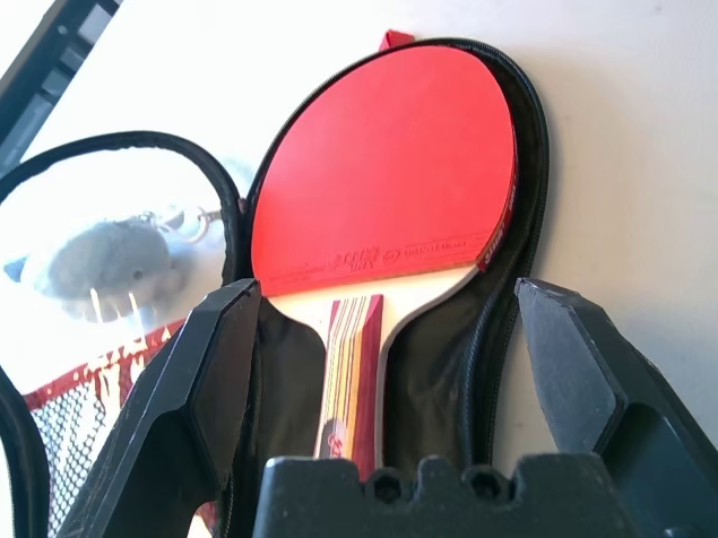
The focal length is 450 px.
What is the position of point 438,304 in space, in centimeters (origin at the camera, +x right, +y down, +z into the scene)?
(3.2, 1.5, 18.4)

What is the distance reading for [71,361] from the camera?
32.4cm

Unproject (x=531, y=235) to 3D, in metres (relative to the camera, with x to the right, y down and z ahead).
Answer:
(0.069, -0.013, 0.180)

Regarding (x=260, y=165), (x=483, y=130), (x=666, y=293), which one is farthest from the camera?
(x=260, y=165)

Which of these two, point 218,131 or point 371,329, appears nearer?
point 371,329

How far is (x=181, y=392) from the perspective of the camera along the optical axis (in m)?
0.076

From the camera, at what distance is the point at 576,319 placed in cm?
9.6

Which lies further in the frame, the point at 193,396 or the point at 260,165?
the point at 260,165

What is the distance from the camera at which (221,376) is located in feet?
0.295

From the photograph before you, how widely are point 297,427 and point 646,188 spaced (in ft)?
0.549

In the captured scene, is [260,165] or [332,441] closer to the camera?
[332,441]

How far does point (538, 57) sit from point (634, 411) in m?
0.194

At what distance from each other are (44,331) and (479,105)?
37.8 centimetres

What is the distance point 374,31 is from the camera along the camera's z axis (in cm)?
29.7

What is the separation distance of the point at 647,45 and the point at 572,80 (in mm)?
30

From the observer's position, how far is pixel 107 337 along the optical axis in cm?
31.0

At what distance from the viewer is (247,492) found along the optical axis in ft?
0.628

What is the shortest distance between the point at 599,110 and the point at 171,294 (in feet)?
0.870

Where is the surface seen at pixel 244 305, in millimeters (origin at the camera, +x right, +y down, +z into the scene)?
(-28, 9, 109)

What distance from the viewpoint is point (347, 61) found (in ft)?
0.981

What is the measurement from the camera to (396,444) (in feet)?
0.554

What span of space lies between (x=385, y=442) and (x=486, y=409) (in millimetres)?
42

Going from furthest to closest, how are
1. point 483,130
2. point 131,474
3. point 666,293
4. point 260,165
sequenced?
1. point 260,165
2. point 483,130
3. point 666,293
4. point 131,474
